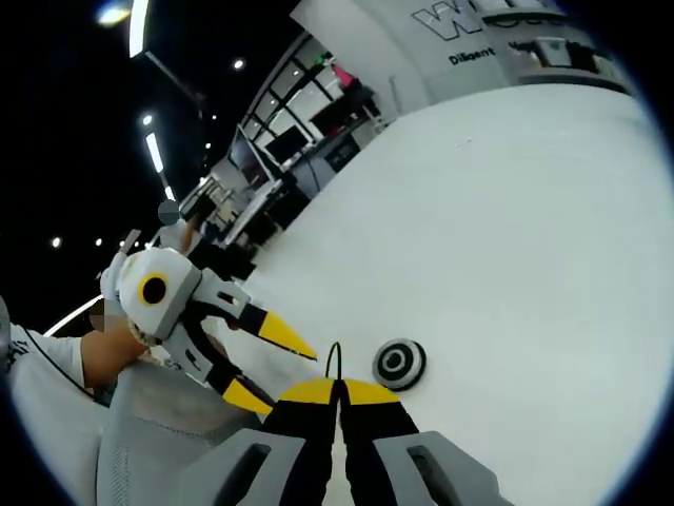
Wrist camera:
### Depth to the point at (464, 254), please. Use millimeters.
205 millimeters

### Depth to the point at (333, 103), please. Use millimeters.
2453 millimeters

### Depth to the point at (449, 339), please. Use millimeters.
162 millimeters

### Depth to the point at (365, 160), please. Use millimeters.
653 millimeters

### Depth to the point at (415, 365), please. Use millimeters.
147 millimeters

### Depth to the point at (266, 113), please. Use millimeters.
3436 millimeters

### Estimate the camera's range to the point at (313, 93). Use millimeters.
2776 millimeters

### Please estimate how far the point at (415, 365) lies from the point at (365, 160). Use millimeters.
655 millimeters

